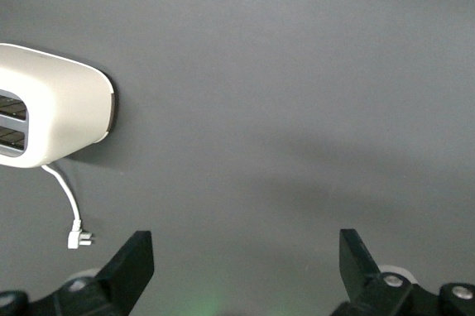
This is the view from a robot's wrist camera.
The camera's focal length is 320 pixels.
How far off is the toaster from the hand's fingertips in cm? 37.2 cm
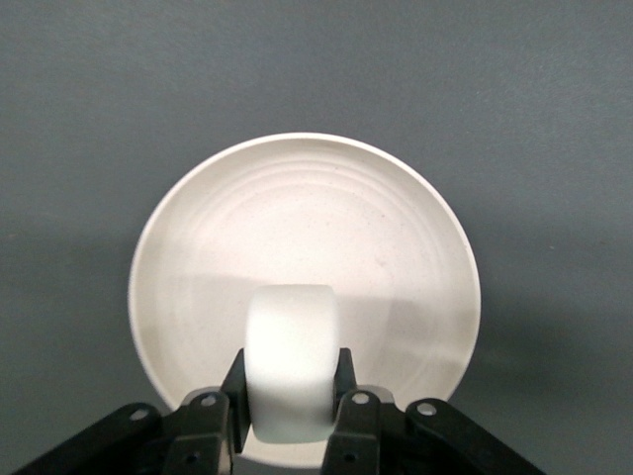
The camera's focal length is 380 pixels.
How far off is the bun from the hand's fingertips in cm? 2.8 cm
